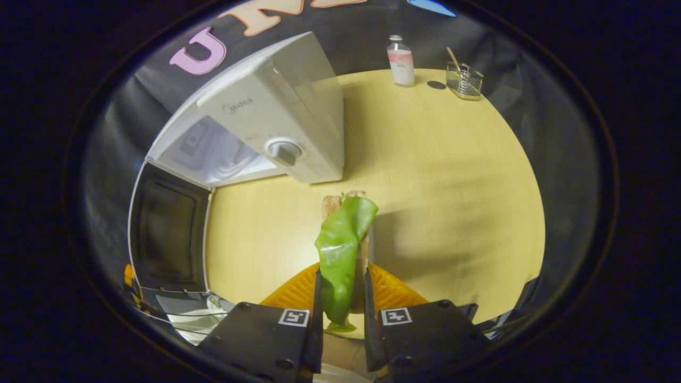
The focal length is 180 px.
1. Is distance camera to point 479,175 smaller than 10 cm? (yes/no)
No.
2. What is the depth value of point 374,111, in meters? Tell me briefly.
The estimated depth of point 374,111 from the camera is 0.339 m.
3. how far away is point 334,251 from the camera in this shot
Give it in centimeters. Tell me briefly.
Point 334,251 sits 11.5 cm from the camera.
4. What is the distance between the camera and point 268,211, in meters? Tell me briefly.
Measured from the camera, point 268,211 is 0.328 m away.
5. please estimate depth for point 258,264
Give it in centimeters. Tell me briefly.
Measured from the camera, point 258,264 is 29.3 cm away.
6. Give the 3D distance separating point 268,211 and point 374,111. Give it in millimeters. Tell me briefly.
As the crow flies, point 268,211 to point 374,111 is 338 mm.
